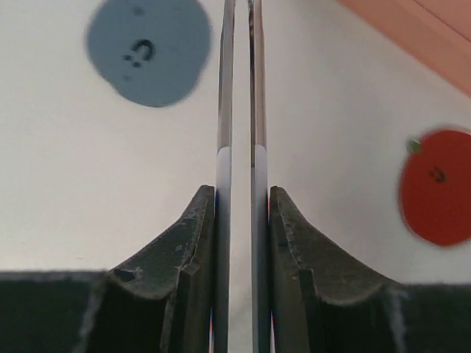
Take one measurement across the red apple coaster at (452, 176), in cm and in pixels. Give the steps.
Physical size ≈ 8.3 cm
Opposite edges: (450, 130), (450, 245)
Size in pixels = 245 - 130 = 115 px
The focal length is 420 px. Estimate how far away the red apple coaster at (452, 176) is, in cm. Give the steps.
Distance = focal length · physical size / size in pixels = 420 · 8.3 / 115 = 30.3 cm
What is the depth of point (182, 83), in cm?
28.4
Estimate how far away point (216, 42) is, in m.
0.291
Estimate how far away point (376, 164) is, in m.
0.297
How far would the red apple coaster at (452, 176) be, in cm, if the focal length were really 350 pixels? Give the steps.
Distance = focal length · physical size / size in pixels = 350 · 8.3 / 115 = 25.3 cm
